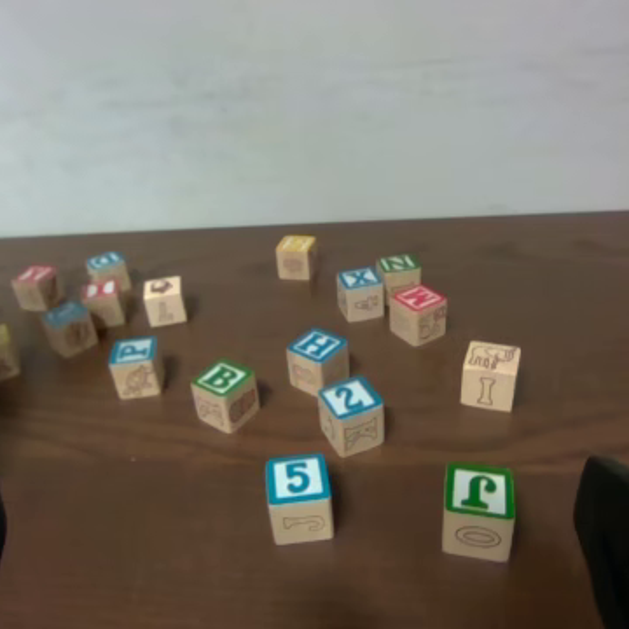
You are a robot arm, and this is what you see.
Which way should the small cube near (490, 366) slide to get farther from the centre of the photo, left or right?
right
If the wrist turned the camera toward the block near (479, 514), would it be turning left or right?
right
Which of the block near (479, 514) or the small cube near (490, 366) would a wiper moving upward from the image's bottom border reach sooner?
the block
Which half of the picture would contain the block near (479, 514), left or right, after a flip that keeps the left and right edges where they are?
right
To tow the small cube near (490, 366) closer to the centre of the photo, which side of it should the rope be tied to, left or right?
left
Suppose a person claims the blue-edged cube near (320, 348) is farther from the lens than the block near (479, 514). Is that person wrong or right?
right
